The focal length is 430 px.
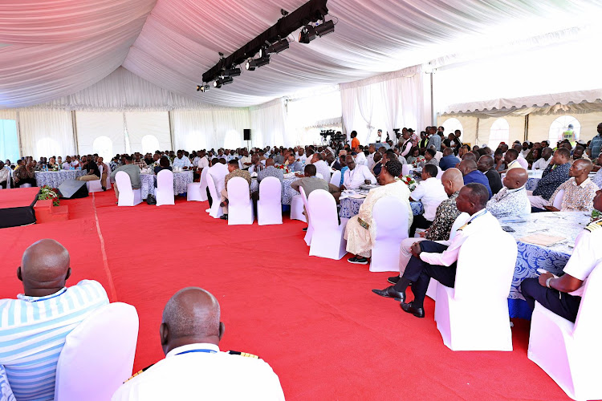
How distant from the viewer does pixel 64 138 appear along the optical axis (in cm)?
2142

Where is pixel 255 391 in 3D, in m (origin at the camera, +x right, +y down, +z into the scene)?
(-0.12, 0.51, 1.14)

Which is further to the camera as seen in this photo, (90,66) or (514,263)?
(90,66)

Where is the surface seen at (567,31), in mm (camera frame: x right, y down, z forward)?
(5547, -3512, 8883)

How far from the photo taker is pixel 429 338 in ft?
10.9

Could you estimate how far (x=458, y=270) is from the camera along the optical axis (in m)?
3.04

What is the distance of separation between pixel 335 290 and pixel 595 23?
7.96 meters

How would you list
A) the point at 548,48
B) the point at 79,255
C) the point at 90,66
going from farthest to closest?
the point at 90,66 > the point at 548,48 > the point at 79,255

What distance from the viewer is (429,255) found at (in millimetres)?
3352

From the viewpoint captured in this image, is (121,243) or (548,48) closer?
(121,243)

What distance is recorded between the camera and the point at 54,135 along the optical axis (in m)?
21.1

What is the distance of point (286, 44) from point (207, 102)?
14595 millimetres

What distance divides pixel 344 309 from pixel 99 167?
13.3m

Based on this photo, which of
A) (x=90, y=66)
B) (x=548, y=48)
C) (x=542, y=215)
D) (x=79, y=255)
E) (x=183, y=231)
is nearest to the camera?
(x=542, y=215)

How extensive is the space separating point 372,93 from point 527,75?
610 centimetres

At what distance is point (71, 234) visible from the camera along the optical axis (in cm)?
761

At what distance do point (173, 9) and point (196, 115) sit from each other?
14.1m

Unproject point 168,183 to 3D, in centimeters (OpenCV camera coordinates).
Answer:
(-336, -44, 1087)

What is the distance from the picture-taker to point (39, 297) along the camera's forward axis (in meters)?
1.90

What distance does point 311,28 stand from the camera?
8453 millimetres

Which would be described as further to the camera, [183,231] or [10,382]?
[183,231]

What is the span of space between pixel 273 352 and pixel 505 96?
9880 millimetres

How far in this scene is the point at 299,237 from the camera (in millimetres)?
6750
